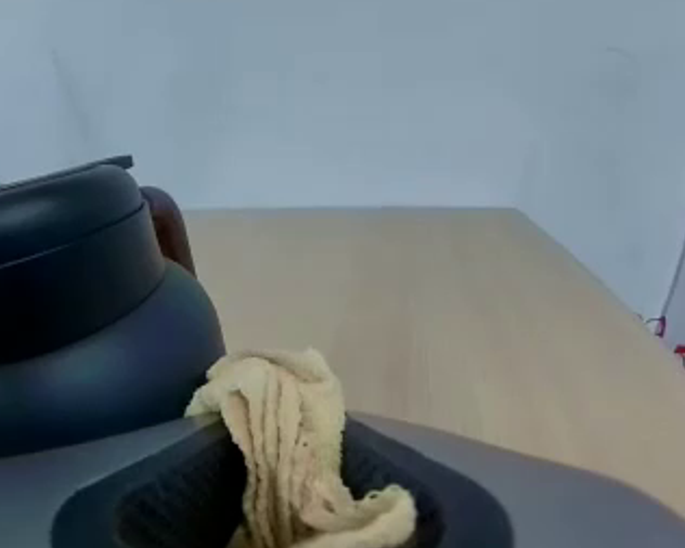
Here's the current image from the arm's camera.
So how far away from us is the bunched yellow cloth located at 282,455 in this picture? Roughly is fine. around 10cm
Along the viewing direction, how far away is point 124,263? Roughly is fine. around 10cm
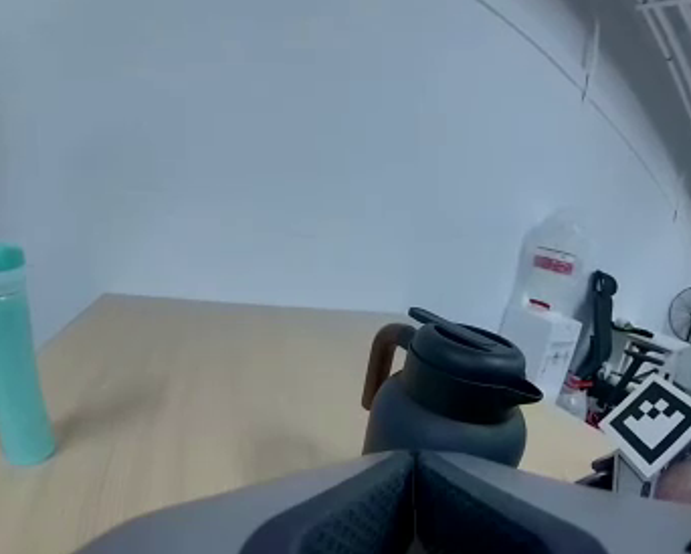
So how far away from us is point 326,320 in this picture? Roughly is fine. around 99cm
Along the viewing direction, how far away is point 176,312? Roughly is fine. around 85cm
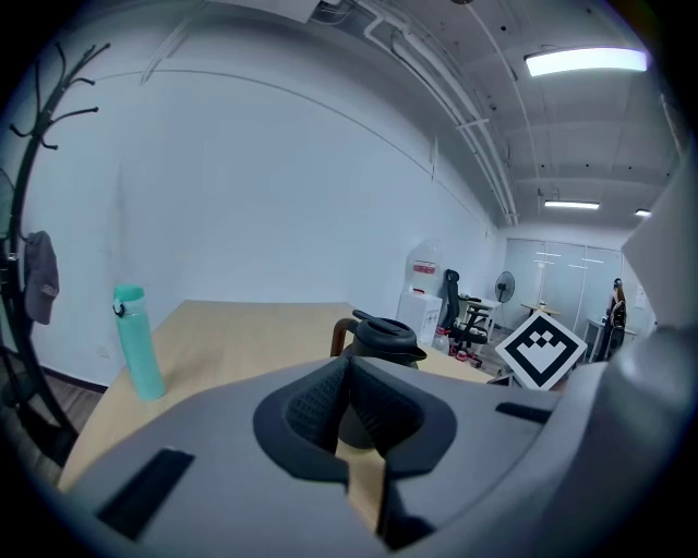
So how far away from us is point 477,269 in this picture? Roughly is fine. around 254cm
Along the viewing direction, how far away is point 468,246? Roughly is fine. around 223cm
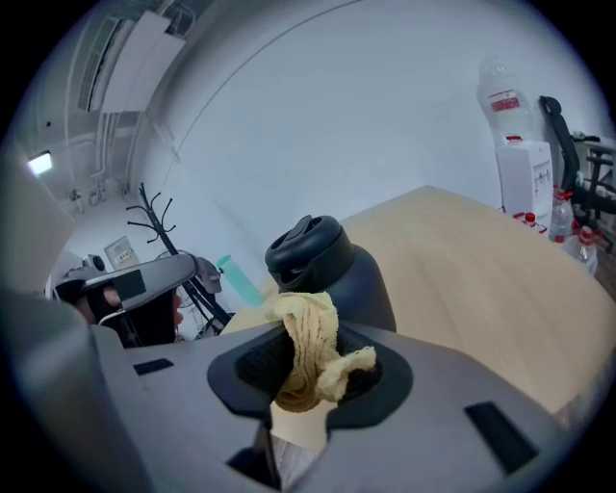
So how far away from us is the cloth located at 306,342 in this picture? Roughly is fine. around 10cm
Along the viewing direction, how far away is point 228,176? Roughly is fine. around 108cm
